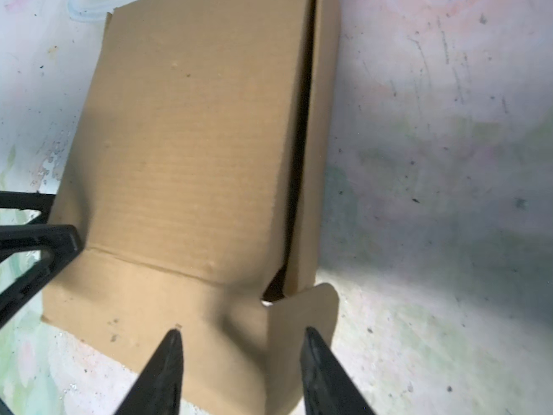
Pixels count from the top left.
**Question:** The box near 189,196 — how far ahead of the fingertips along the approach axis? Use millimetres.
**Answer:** I'd say 50 millimetres.

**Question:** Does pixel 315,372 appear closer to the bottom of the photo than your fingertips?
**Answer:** Yes.

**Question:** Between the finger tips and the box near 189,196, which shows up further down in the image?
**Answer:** The finger tips are further down in the image.

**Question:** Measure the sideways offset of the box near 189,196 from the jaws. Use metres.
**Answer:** Roughly 0.020 metres left.

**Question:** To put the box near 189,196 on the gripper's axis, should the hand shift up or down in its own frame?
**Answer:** You'd move up.

